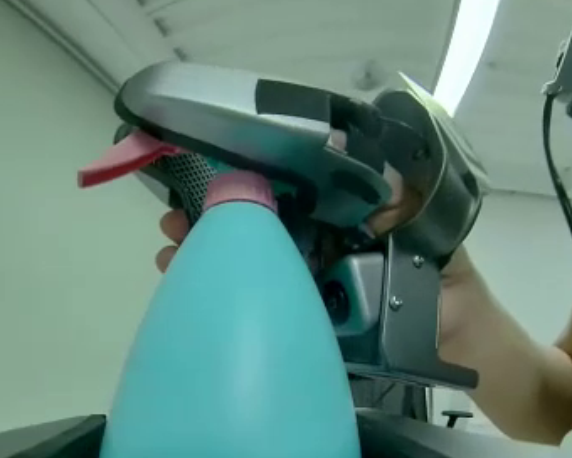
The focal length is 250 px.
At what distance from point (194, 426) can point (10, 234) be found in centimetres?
114.6

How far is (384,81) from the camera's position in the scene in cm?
144.7

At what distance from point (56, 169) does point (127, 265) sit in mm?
655

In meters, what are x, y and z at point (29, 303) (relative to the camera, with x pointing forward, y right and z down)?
(0.643, -0.986, 0.246)

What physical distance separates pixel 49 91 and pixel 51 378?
132.9cm

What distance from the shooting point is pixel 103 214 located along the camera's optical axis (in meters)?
1.132

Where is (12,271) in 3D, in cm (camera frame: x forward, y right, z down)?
(60.1, -100.3, 10.4)

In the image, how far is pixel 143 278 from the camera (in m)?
1.403

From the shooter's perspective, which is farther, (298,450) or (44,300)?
(44,300)

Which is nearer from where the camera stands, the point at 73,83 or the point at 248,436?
the point at 248,436

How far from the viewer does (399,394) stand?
4.045 feet

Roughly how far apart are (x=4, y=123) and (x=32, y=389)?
111.1 cm

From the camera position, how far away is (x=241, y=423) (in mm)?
51

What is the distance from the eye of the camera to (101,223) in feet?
3.657

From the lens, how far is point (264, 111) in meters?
0.077

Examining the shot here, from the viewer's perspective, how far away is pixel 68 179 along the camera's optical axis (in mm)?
927

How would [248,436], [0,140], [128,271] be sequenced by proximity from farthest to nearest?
1. [128,271]
2. [0,140]
3. [248,436]

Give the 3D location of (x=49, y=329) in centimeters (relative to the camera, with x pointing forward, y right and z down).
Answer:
(70.8, -97.1, 38.1)

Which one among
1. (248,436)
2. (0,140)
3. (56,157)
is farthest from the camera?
(56,157)

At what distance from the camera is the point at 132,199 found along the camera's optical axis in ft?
4.543

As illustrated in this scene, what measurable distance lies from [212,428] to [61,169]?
1341mm

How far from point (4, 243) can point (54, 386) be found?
25.99 inches

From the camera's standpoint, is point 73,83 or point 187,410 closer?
point 187,410
